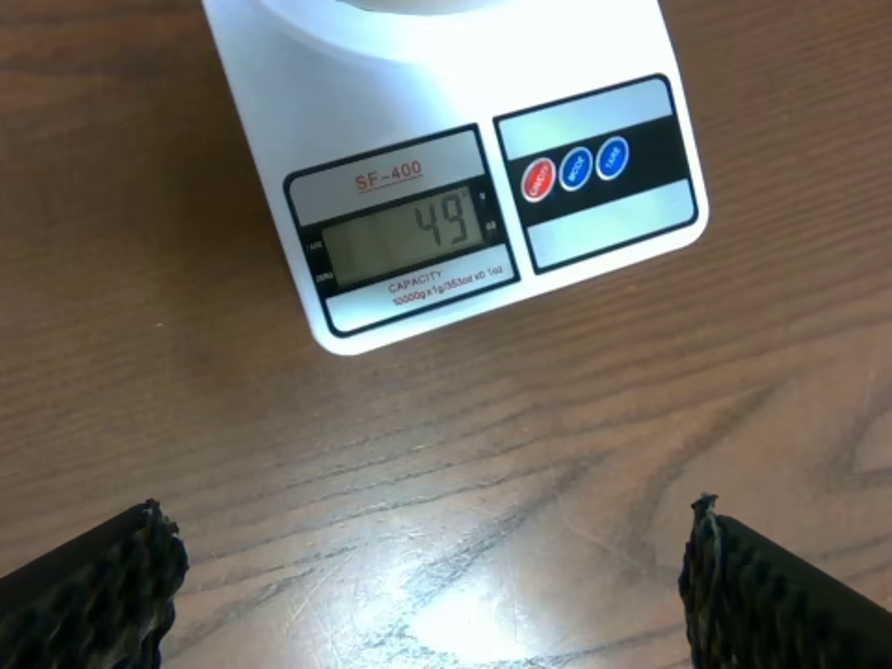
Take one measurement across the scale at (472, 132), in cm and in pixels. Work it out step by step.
Actual span ≈ 15.1 cm
Opposite edges: (263, 183), (672, 51)
Apparent span = √((672 − 263)² + (183 − 51)²) = 430 px
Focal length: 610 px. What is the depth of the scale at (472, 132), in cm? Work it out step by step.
Depth = focal length × actual span / apparent span = 610 × 15.1 / 430 = 21.4 cm
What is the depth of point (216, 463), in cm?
20.6
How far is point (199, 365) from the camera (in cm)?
20.6
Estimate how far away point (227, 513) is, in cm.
20.6
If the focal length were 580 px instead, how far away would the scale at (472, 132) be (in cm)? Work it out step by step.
Depth = focal length × actual span / apparent span = 580 × 15.1 / 430 = 20.4 cm
